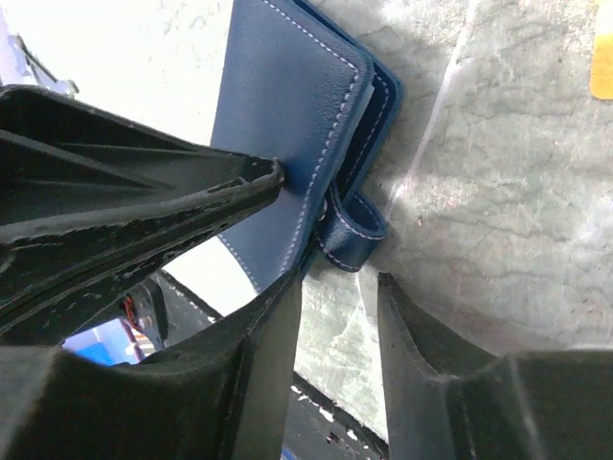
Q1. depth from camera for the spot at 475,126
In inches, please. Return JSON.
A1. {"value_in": 4.2}

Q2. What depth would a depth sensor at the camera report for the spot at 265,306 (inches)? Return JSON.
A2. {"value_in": 4.3}

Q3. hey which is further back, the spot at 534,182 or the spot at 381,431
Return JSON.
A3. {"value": "spot at 381,431"}

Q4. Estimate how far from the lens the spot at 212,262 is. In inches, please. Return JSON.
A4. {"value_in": 10.7}

